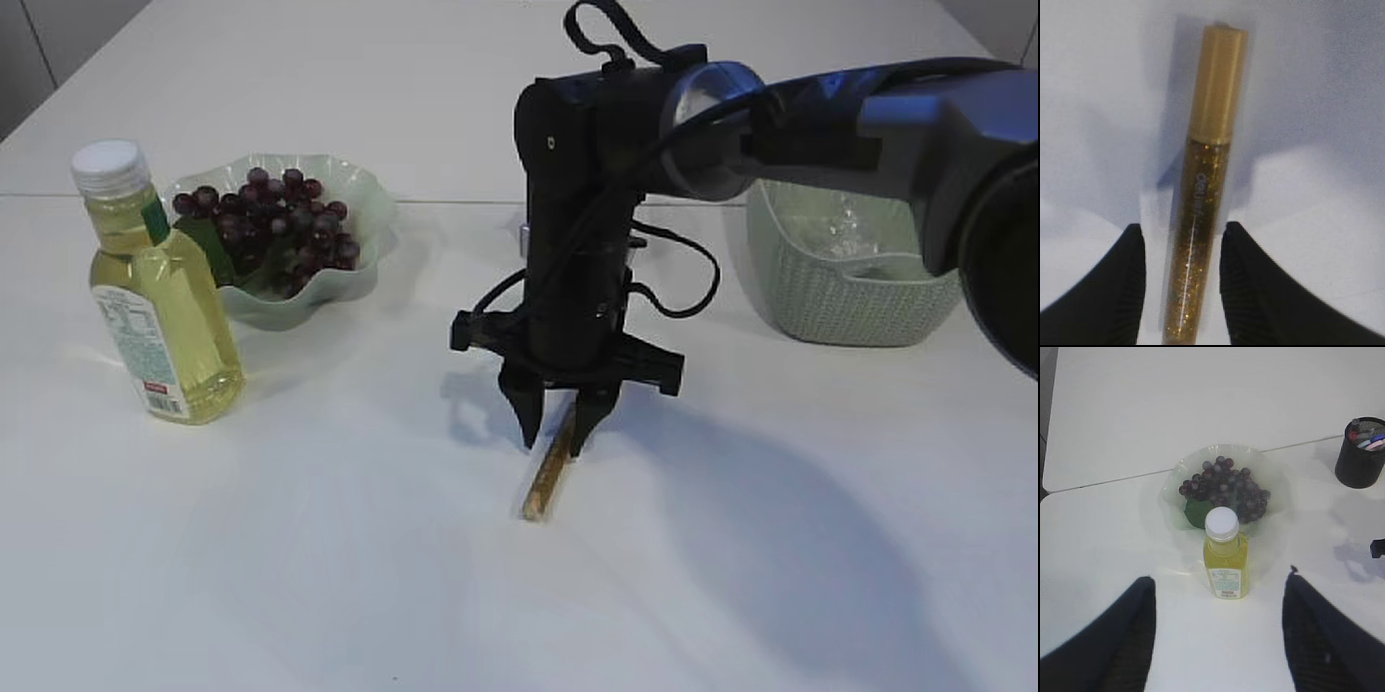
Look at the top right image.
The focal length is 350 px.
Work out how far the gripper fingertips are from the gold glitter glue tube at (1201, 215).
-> 1.0 centimeters
